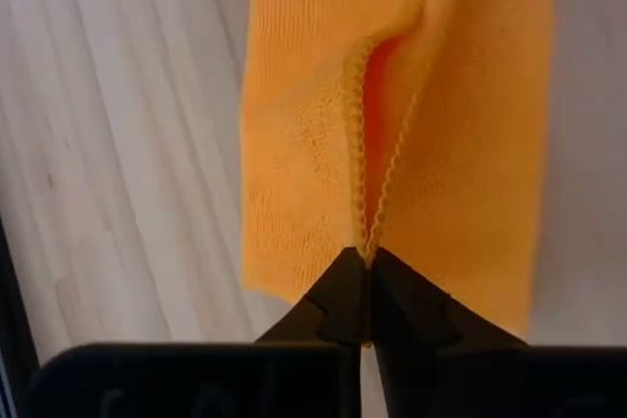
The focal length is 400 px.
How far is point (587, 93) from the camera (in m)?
0.135
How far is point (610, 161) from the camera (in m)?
0.134
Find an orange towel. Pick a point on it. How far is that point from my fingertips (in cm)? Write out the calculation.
Where the fingertips would meet: at (371, 271), depth ~ 11.0 cm
Orange towel: at (398, 74), depth ~ 13.7 cm
Ahead = object depth - fingertip depth = 13.7 - 11.0 = 2.7 cm
Right of the fingertips ~ 1.2 cm
Down from the fingertips ~ -6.3 cm
Total distance = sqrt(ahead**2 + right**2 + down**2) = sqrt(2.7**2 + 1.2**2 + (-6.3)**2) = 7.0 cm
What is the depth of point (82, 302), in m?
0.251
